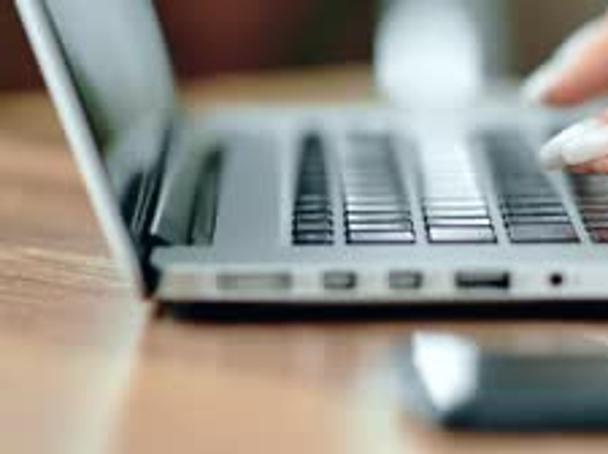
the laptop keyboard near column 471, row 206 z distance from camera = 76 cm
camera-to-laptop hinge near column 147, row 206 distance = 73 cm
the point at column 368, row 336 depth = 69 cm
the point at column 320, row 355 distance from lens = 67 cm
